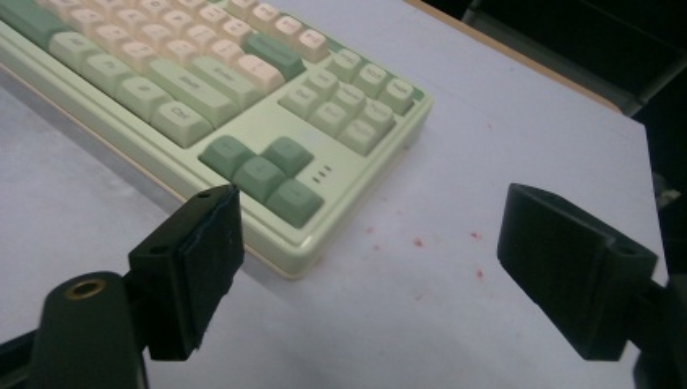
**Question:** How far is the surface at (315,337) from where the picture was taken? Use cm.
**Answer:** 14.3 cm

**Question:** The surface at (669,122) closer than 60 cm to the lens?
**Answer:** no

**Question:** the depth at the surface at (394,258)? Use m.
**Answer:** 0.180 m

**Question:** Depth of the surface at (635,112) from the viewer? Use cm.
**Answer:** 137.8 cm

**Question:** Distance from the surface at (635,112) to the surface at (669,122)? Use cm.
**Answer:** 11.0 cm

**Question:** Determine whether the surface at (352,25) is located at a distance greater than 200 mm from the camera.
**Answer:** yes

